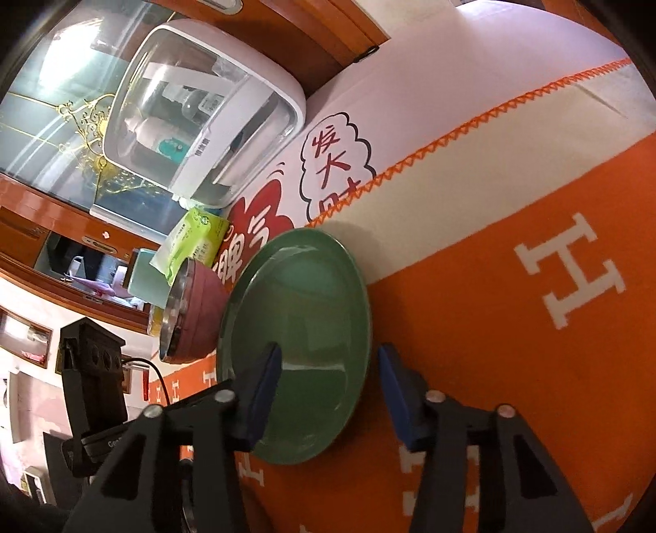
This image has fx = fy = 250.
Measured from the camera, the farther of the orange cloth @ <533, 328> and point <473, 316> is point <473, 316>.
The distance between the lens and the white lidded appliance @ <205, 123> is 10.7 in.
From the lens, the pale green cup @ <144, 279> is about 15.3 in away.
Measured from the camera, point <146, 379> is 46.3 in away.
Between point <161, 328> and point <359, 312>, the one that comes first in depth is point <359, 312>.
